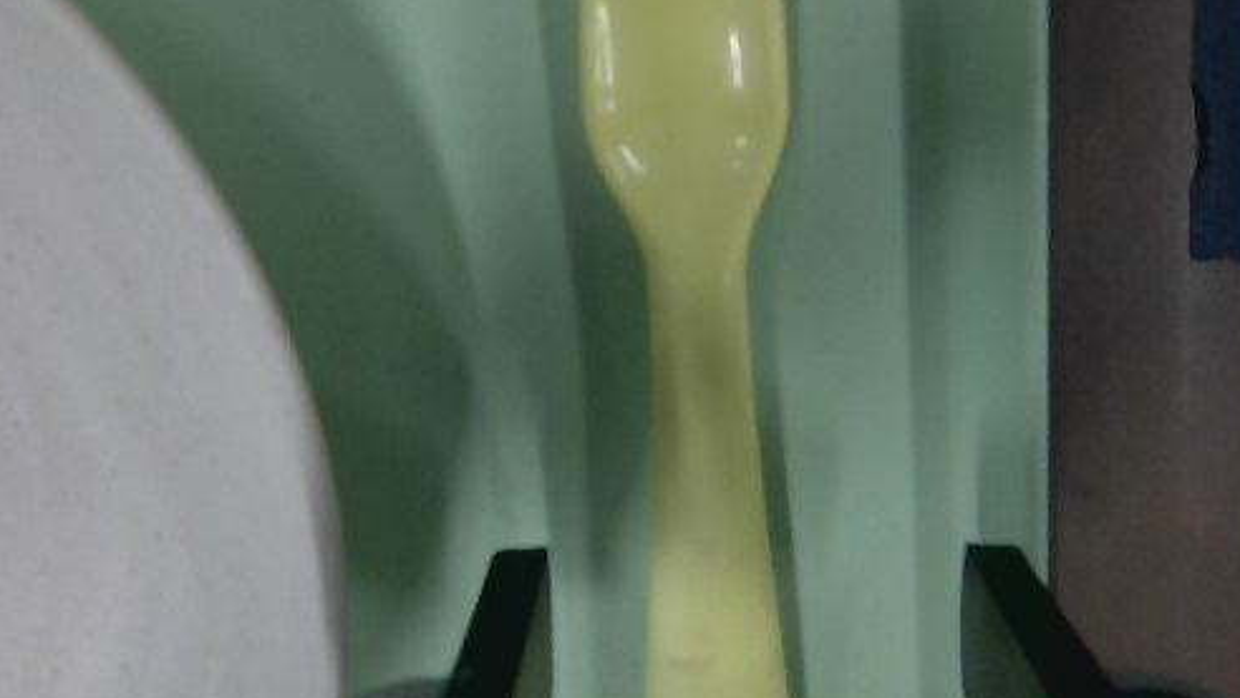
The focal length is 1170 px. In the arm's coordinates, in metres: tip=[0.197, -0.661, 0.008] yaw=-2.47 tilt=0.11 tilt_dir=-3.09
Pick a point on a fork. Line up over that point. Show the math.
Fork: at (681, 56)
Where the gripper would land: (751, 601)
Gap right in the picture ≈ -0.008 m
Gap up in the picture ≈ 0.077 m
Picture right, in the arm's axes = (cos(yaw), sin(yaw)) = (cos(-2.47), sin(-2.47)) = (-0.783, -0.622)
Picture up, in the arm's axes = (-sin(yaw), cos(yaw)) = (0.622, -0.783)
Move = gap right * picture right + gap up * picture up = -0.008 * (-0.783, -0.622) + 0.077 * (0.622, -0.783) = (0.054, -0.055) m
New position = tip + move = (0.197, -0.661) + (0.054, -0.055) = (0.251, -0.716) m
Distance to move = sqrt(0.054^2 + (-0.055)^2) = 0.077 m
Lined up before moving (within 0.02 m)? 0.077 >= 0.02, so no
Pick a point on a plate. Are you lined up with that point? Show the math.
Plate: at (99, 540)
Where the gripper would land: (751, 601)
Gap right in the picture ≈ -0.088 m
Gap up in the picture ≈ 0.014 m
Picture right, in the arm's axes = (cos(yaw), sin(yaw)) = (cos(-2.47), sin(-2.47)) = (-0.783, -0.622)
Picture up, in the arm's axes = (-sin(yaw), cos(yaw)) = (0.622, -0.783)
Move = gap right * picture right + gap up * picture up = -0.088 * (-0.783, -0.622) + 0.014 * (0.622, -0.783) = (0.078, 0.044) m
New position = tip + move = (0.197, -0.661) + (0.078, 0.044) = (0.275, -0.617) m
Distance to move = sqrt(0.078^2 + 0.044^2) = 0.090 m
Lined up (within 0.02 m)? 0.090 >= 0.02, so no
